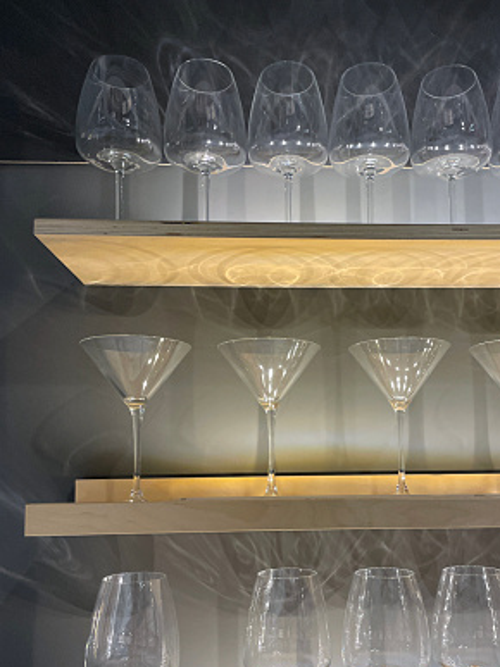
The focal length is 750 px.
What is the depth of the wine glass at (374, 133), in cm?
103.0
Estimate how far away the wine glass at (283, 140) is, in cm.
103.0
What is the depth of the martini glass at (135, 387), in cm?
99.3
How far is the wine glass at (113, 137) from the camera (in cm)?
99.5
